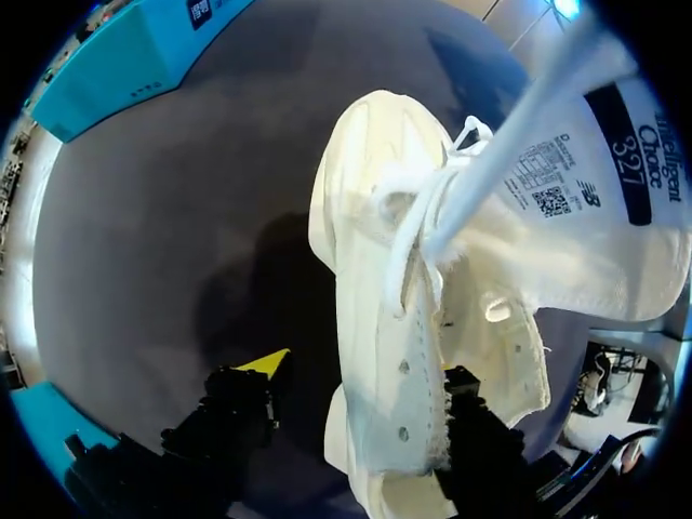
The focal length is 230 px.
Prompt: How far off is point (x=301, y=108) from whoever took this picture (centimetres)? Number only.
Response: 16.3

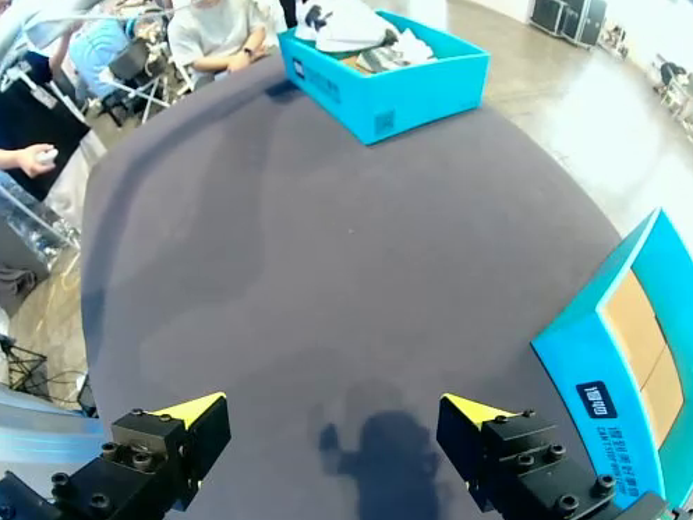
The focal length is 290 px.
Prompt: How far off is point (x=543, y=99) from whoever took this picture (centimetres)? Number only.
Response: 184.5

